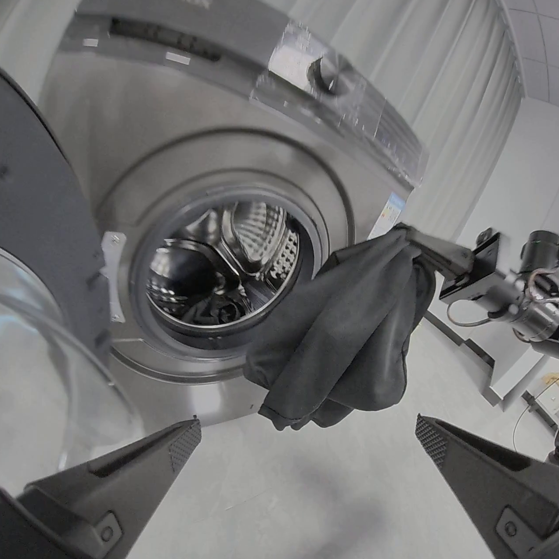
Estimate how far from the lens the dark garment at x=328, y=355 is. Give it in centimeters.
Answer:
23.1 cm
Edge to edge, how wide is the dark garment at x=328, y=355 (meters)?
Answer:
0.166 m
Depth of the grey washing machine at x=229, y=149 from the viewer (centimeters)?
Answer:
22.5 cm
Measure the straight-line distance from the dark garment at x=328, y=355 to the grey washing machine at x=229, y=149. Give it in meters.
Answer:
0.258 m
